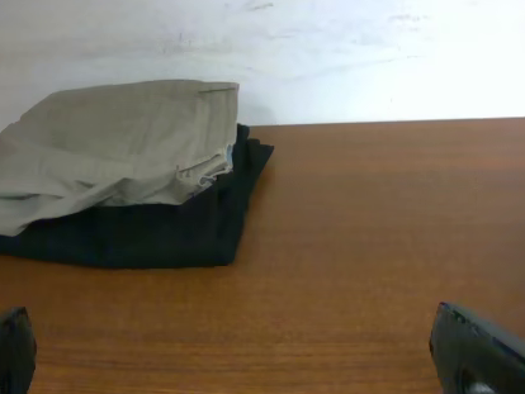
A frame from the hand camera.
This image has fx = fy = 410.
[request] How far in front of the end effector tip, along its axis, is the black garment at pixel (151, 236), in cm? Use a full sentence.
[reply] To be level with the black garment at pixel (151, 236), the gripper must still advance 23.2 cm.
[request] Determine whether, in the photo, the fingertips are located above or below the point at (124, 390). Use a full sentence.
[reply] The fingertips appear above the point at (124, 390) in the photo.
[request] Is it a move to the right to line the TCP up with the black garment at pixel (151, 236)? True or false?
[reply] false
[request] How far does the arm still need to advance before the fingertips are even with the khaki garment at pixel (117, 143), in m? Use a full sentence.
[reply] Counting only the direction the gripper points, the khaki garment at pixel (117, 143) is ahead of the jaw tips by 0.348 m.
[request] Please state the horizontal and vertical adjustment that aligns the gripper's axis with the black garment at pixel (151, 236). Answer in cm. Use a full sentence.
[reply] To center the black garment at pixel (151, 236) on the tool axis, the gripper moves 7.4 cm left and 13.0 cm down.
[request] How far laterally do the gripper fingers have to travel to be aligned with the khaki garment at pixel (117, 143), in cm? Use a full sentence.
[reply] Lining my fingers up with the khaki garment at pixel (117, 143) takes a sideways move of 12.9 cm left.
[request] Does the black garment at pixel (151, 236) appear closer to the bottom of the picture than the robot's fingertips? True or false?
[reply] False.
